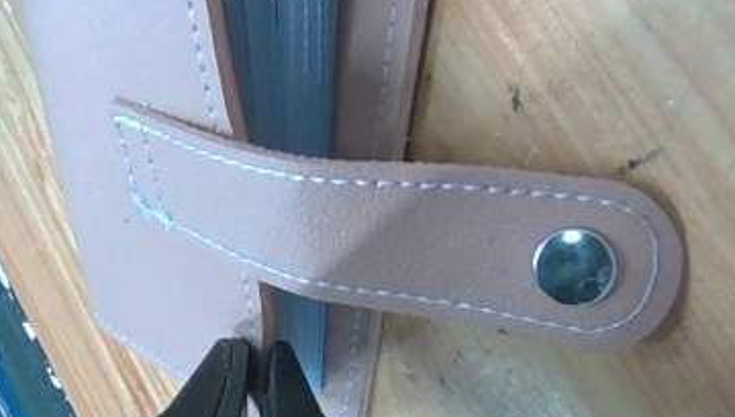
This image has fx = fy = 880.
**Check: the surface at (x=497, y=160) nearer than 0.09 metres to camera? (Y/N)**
N

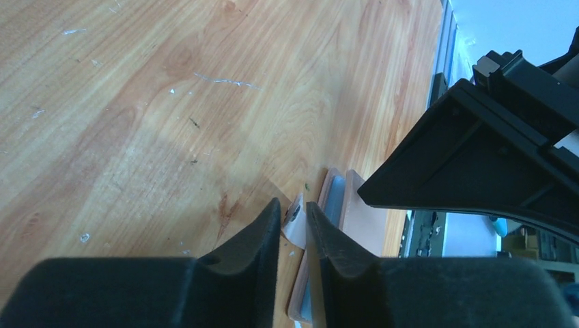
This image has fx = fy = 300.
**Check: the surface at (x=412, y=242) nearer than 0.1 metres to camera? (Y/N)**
N

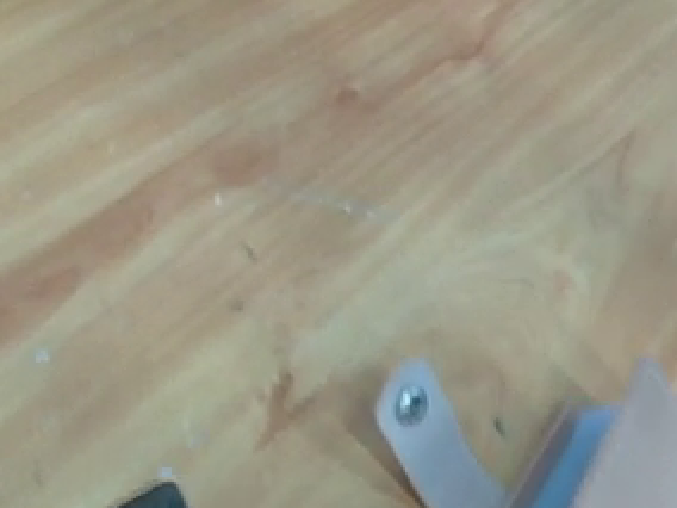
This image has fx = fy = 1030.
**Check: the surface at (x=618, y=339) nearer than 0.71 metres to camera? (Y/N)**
Y

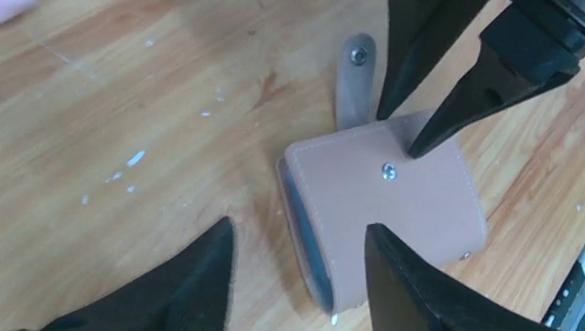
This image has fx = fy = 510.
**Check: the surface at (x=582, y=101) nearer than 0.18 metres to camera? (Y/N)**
N

